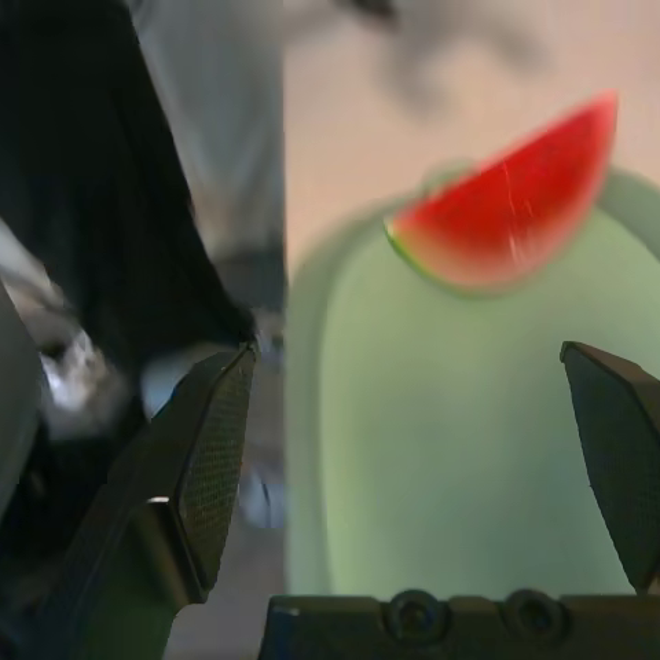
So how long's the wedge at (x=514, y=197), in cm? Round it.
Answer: Around 11 centimeters
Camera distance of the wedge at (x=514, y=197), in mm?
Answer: Around 251 millimeters
